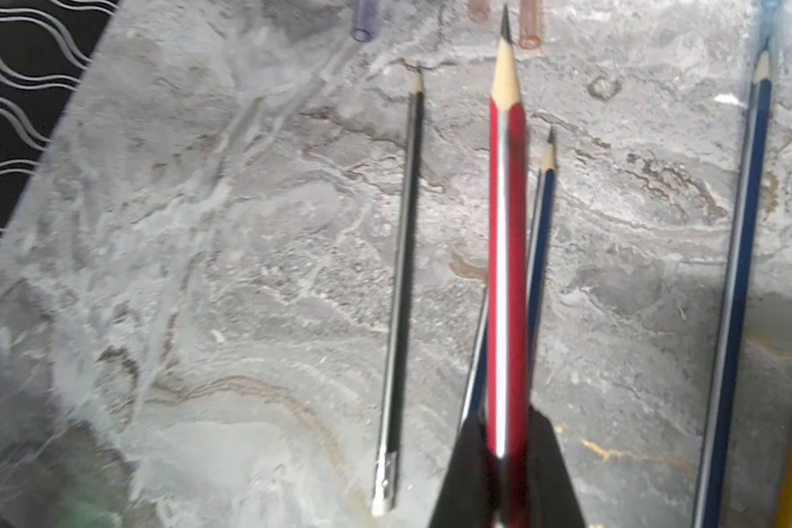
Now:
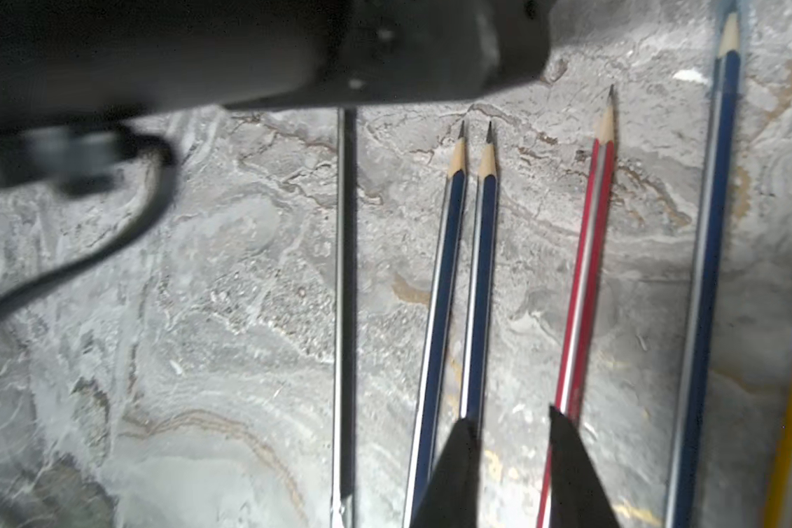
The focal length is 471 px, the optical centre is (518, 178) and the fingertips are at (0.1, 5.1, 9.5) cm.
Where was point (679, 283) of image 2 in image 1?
[715, 264]
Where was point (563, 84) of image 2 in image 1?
[617, 100]
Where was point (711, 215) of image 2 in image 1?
[746, 209]
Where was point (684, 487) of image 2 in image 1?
[720, 438]
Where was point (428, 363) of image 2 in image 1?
[484, 328]
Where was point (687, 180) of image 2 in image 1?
[724, 181]
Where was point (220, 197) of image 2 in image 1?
[281, 181]
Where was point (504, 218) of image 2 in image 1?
[559, 207]
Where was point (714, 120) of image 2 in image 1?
[749, 133]
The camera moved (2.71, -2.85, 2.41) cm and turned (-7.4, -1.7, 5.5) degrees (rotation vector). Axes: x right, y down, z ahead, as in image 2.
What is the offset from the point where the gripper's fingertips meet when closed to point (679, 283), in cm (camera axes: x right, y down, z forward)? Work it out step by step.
Match in image 1: (715, 264)
Lens distortion: small
Corrected for the turn = (715, 264) rotated by (7.4, 1.7, -5.5) degrees = (733, 183)
Shift in y = 183 - 283 = -100 px
Pixels from centre = 183 - 178 = 5 px
Depth = (focal length * move down - pixels from centre * move ahead) / shift = (471 * (-2.85) - 5 * 2.41) / (-100) = (-1342.35 - 12.05) / (-100) = -1354.4 / (-100) = 13.5 cm
Right of the camera ~ 4.6 cm
Down from the camera ~ 2.8 cm
From the fingertips = (right, down, depth) - fingertips = (4.6, 2.8, 13.5) - (0.1, 5.1, 9.5) = (4.5, -2.3, 4.0) cm
Between the fingers? no
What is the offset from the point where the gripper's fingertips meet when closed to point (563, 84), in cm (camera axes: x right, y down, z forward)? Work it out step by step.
Match in image 1: (617, 100)
Lens distortion: small
Corrected for the turn = (617, 100) rotated by (7.4, 1.7, -5.5) degrees = (624, 25)
Shift in x = 624 - 563 = 61 px
Pixels from centre = 624 - 518 = 106 px
Depth = (focal length * move right - pixels from centre * move ahead) / shift = (471 * 2.71 - 106 * 2.41) / 61 = (1276.41 - 255.46) / 61 = 1020.95 / 61 = 16.7 cm
Right of the camera ~ 1.6 cm
Down from the camera ~ -3.1 cm
From the fingertips = (right, down, depth) - fingertips = (1.6, -3.1, 16.7) - (0.1, 5.1, 9.5) = (1.5, -8.2, 7.2) cm
Between the fingers? no
